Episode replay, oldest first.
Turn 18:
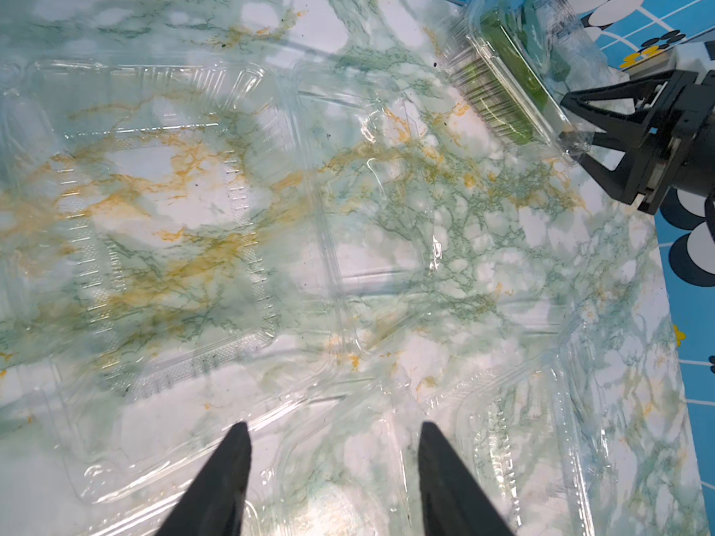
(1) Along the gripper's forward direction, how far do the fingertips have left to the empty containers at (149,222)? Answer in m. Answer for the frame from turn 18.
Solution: 0.13
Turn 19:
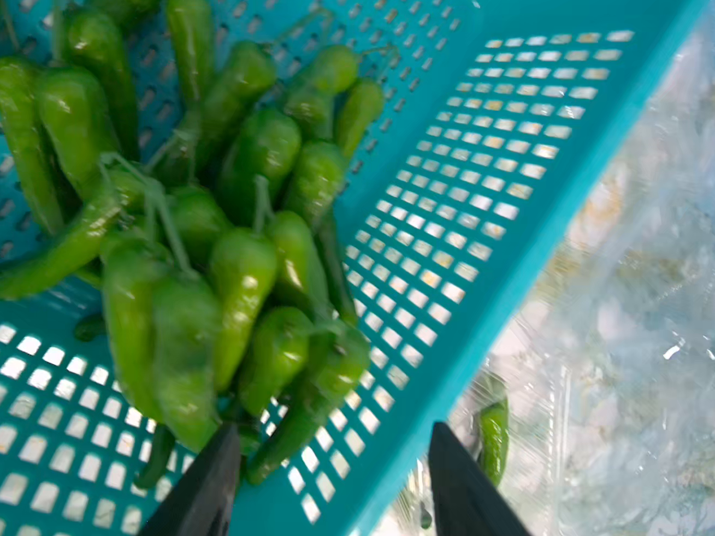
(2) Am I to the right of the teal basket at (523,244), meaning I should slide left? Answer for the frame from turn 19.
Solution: No
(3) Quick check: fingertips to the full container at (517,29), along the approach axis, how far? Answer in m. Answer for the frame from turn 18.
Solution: 0.34
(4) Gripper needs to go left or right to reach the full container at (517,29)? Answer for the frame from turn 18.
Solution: right
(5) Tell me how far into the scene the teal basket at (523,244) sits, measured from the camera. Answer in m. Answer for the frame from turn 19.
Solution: 0.16
